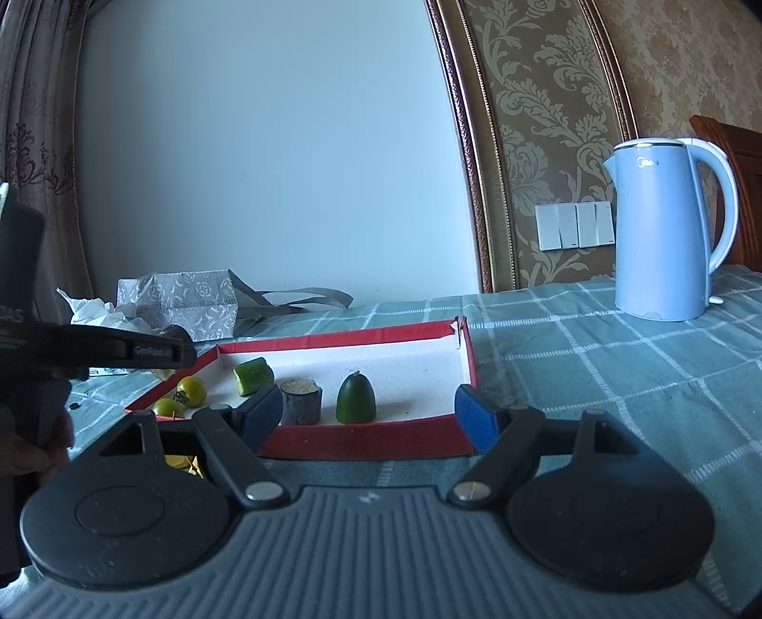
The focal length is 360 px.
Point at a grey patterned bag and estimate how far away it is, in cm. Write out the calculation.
Position in the image: (210, 304)
Edges: (233, 273), (236, 335)
Span in pixels = sqrt((236 - 233)^2 + (335 - 273)^2) = 62 px
Real span: about 10.1 cm
Distance from the camera = focal length * real span / span in pixels = 360 * 10.1 / 62 = 58.6 cm
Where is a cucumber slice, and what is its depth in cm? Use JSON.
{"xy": [252, 374], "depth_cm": 34.2}
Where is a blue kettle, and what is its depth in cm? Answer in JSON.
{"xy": [667, 261], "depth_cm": 31.9}
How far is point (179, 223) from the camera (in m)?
0.881
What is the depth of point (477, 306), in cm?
53.7
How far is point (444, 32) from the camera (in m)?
0.554
